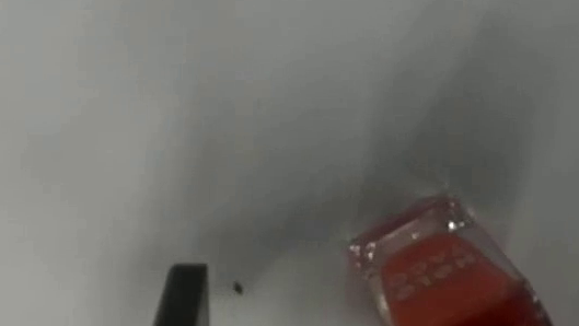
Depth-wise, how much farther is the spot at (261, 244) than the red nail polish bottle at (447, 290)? 1.1 inches
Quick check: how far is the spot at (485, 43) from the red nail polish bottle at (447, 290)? 2.1 inches
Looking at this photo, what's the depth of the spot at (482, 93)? 7.0 inches
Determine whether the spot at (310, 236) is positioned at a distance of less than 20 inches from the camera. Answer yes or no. yes
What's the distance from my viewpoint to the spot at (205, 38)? 6.5 inches
